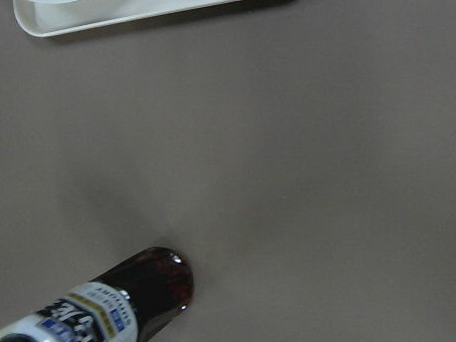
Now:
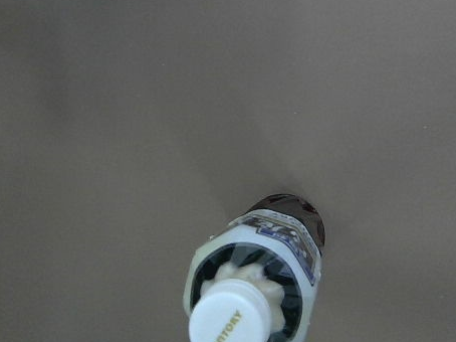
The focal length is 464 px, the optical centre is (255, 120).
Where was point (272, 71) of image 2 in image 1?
[157, 136]
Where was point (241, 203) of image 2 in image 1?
[128, 250]
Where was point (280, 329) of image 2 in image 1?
out of view
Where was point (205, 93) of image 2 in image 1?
[102, 150]
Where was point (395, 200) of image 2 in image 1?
[254, 261]
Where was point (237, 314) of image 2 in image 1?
out of view
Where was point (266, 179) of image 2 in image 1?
[149, 231]
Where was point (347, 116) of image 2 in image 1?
[217, 181]
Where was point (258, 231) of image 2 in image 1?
[39, 323]
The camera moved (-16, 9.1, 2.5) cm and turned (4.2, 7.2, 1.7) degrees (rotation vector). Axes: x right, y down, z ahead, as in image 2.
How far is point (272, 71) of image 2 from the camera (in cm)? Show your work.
In image 1: (157, 136)
Lens distortion: small
With the camera's turn undone = (157, 136) rotated by (-4.2, -7.2, -1.7) degrees = (94, 175)
Disparity in x = 94 − 272 = -178 px
Pixels from centre = 94 − 255 = -161 px
Depth = (focal length × move right − pixels from centre × move ahead) ÷ disparity = (464 × (-16) − (-161) × 2.5) ÷ (-178) = (-7424 − (-402.5)) ÷ (-178) = -7021.5 ÷ (-178) = 39.4 cm
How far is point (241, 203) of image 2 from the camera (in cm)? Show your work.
In image 1: (128, 250)
Lens distortion: small
With the camera's turn undone = (128, 250) rotated by (-4.2, -7.2, -1.7) degrees = (63, 299)
Disparity in x = 63 − 241 = -178 px
Pixels from centre = 63 − 255 = -192 px
Depth = (focal length × move right − pixels from centre × move ahead) ÷ disparity = (464 × (-16) − (-192) × 2.5) ÷ (-178) = (-7424 − (-480)) ÷ (-178) = -6944 ÷ (-178) = 39.0 cm
